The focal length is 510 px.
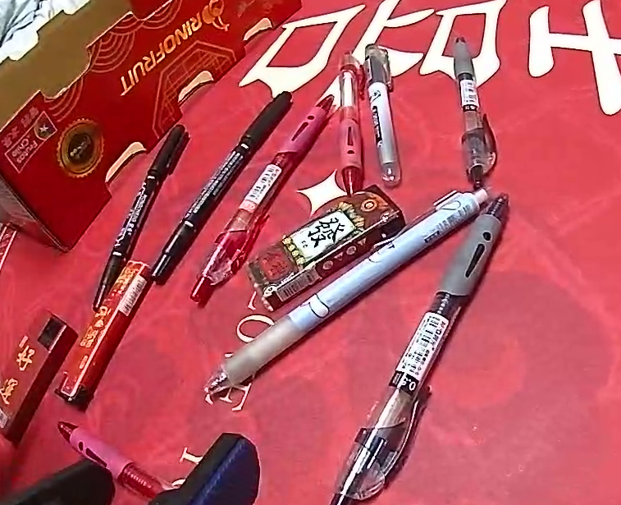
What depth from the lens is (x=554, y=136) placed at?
218 mm

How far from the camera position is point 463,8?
33.4 cm

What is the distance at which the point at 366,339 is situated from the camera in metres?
0.184

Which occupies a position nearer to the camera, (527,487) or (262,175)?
(527,487)

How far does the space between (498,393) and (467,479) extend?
0.101 ft

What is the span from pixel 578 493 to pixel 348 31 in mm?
339

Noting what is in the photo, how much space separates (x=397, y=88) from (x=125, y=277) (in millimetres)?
182

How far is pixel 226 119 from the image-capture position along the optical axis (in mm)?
325

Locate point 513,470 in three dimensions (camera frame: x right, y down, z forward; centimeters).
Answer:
(5.9, 6.7, 13.5)

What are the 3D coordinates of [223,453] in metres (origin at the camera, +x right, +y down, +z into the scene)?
(-0.021, 0.044, 0.106)

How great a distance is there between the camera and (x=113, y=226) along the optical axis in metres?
0.295

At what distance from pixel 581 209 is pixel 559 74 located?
0.109m

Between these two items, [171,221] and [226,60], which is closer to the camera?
[171,221]

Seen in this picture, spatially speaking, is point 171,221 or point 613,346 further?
point 171,221

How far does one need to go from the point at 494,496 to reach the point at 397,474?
3.2cm

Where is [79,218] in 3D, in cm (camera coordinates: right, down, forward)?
(-15.0, -2.3, 30.1)

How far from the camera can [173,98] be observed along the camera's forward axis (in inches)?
13.43

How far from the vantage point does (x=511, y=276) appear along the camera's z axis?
0.178 meters

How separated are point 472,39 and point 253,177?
16.8 centimetres

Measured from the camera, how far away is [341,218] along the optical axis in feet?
0.697

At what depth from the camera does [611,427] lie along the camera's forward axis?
0.130 m

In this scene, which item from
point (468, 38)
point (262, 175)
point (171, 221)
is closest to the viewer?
point (262, 175)

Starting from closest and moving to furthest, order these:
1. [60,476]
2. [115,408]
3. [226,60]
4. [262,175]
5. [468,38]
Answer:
[60,476]
[115,408]
[262,175]
[468,38]
[226,60]
